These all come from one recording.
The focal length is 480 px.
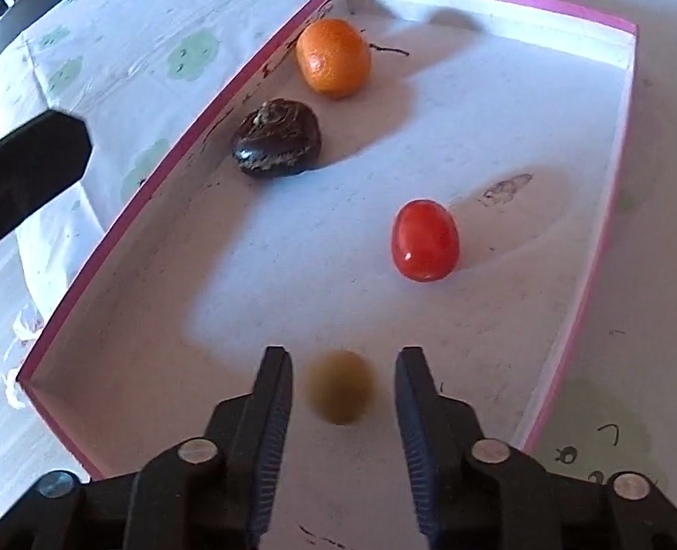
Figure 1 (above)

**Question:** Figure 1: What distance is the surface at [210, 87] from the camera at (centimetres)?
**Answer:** ~28.5 cm

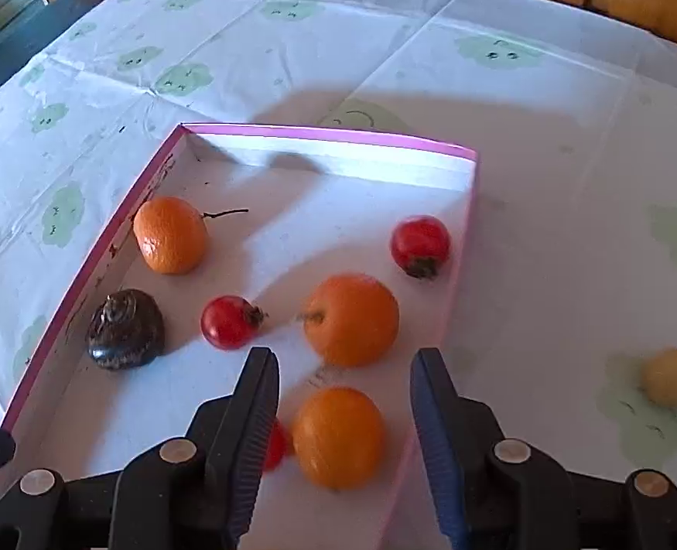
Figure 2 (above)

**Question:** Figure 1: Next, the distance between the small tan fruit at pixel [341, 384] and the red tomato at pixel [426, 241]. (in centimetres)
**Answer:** ~6.1 cm

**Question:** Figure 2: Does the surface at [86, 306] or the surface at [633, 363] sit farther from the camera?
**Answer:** the surface at [86, 306]

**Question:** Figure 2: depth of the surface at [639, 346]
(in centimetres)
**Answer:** ~18.4 cm

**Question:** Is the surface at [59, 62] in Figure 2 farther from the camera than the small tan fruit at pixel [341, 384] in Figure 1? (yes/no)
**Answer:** yes

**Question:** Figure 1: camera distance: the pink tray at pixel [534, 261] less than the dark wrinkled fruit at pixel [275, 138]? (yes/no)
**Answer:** yes

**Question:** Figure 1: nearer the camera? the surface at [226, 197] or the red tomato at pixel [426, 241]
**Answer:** the red tomato at pixel [426, 241]

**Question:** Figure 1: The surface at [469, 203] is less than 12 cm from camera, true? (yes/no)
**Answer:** no

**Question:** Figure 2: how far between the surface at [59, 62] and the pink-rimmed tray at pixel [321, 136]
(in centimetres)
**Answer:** ~48.3 cm

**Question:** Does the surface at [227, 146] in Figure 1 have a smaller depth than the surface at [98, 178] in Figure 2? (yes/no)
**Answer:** yes

